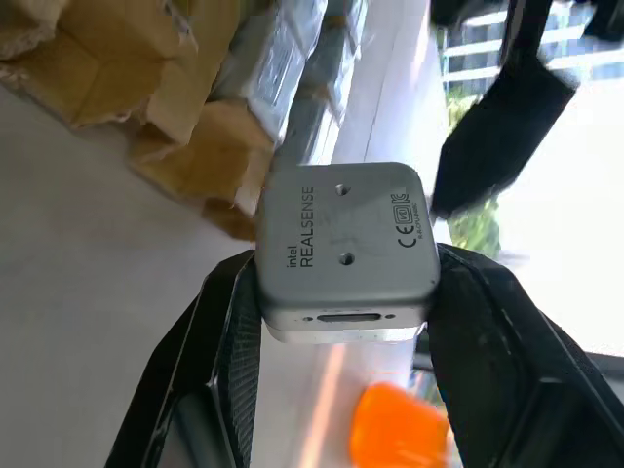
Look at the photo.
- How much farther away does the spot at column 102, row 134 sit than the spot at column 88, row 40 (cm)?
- ~2.2 centimetres
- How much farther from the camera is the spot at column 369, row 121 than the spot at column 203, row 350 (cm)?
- ~30.0 centimetres
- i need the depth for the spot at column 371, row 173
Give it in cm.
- ~10.1 centimetres
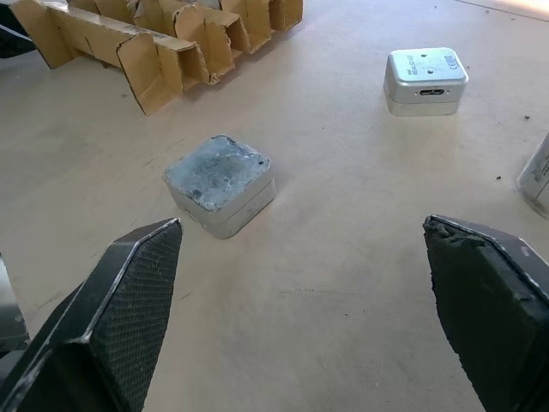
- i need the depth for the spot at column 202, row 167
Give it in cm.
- ~16.4 centimetres
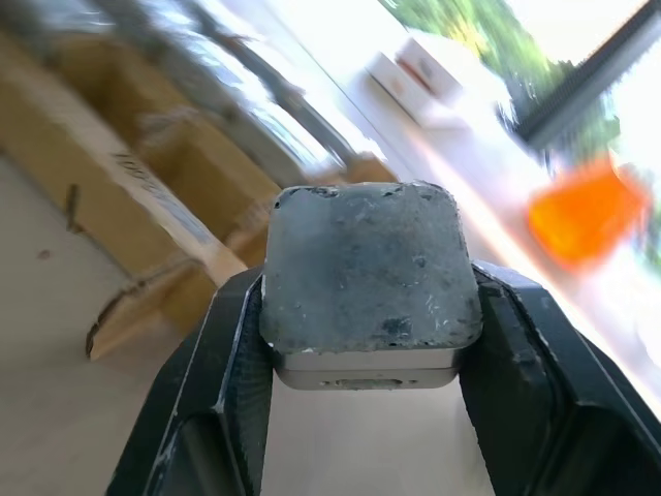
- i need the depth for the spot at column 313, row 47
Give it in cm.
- ~41.7 centimetres
